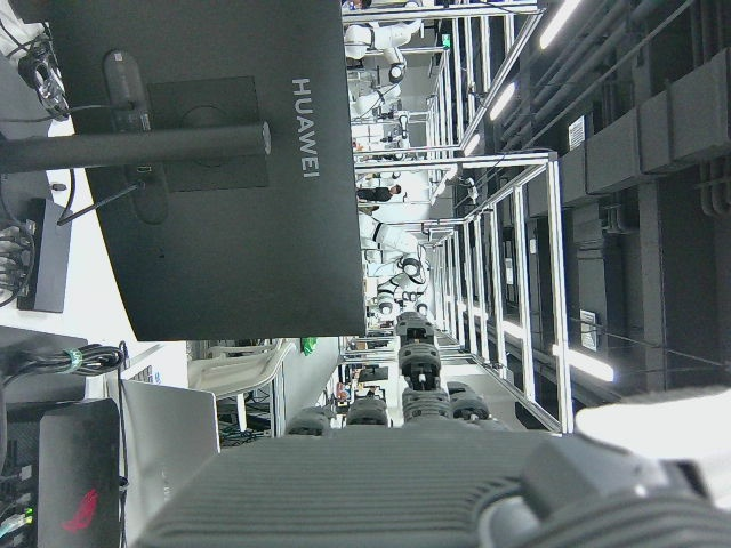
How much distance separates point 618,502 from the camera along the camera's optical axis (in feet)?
0.206

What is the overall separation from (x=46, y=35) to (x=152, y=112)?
0.213 metres

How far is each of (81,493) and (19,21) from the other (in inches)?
23.10

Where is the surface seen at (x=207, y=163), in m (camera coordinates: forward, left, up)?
(0.635, 0.191, 0.137)

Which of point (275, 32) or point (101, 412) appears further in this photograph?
point (101, 412)

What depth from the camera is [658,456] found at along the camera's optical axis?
0.273 feet

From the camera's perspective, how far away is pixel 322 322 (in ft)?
2.341

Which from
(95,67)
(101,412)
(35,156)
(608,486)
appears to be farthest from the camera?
(101,412)

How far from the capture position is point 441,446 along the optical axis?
0.330ft

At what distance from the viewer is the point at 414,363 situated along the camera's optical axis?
217 mm

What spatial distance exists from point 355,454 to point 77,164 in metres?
0.568

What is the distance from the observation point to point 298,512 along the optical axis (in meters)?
0.084

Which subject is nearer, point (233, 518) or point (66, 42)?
point (233, 518)

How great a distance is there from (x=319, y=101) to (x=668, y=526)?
58.9 cm

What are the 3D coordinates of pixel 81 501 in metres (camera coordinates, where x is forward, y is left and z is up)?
(0.650, 0.352, -0.276)

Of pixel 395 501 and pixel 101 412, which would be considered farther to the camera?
pixel 101 412

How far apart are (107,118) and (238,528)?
655 millimetres

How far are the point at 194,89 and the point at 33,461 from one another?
457 millimetres

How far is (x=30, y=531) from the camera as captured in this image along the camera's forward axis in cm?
57.5

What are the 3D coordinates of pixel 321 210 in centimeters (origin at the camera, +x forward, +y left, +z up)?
(64.9, 5.6, 8.2)

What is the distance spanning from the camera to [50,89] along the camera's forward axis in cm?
67.5

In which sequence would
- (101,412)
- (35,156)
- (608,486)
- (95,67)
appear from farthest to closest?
1. (101,412)
2. (95,67)
3. (35,156)
4. (608,486)

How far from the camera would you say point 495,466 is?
9.4cm
